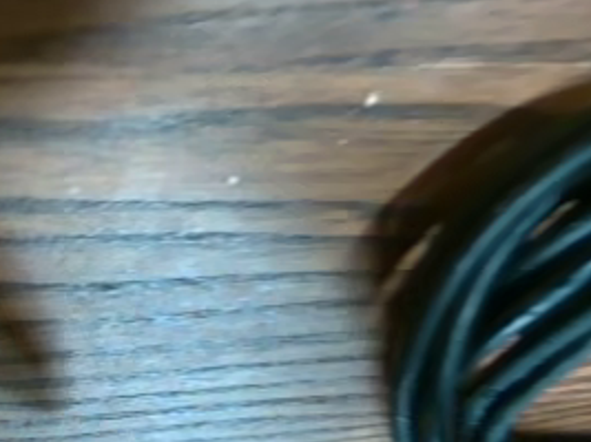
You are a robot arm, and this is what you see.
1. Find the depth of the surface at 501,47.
89 mm
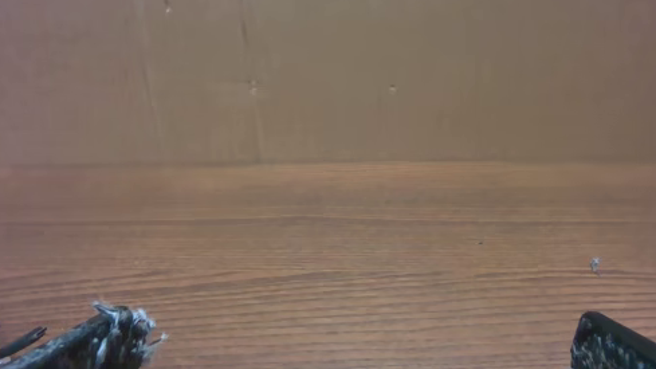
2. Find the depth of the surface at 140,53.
602 mm
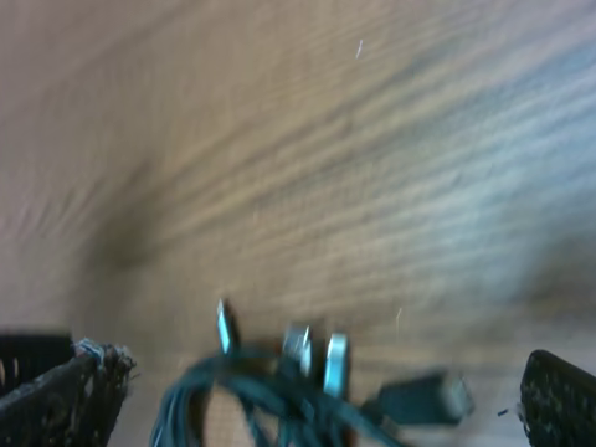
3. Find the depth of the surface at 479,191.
151 mm
